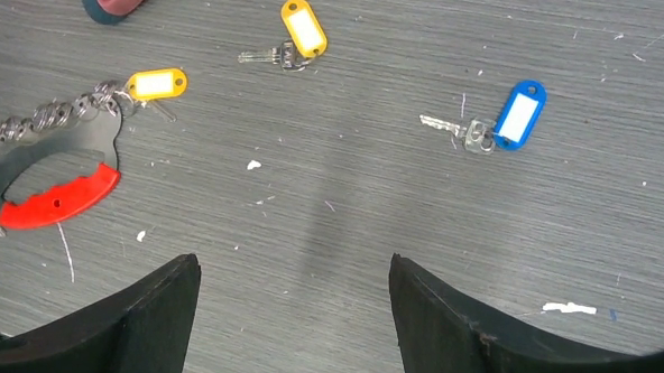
Q1. How much lateral travel brings the tool tip in line with the blue key at (516, 114)? Reply in plain English.
A1. The lateral shift required before the jaws line up with the blue key at (516, 114) is 145 mm right.

Q2. how far ahead along the gripper direction is the blue key at (516, 114)
Reply in plain English.
A2. The fingertips would draw even with the blue key at (516, 114) after a forward move of 152 mm.

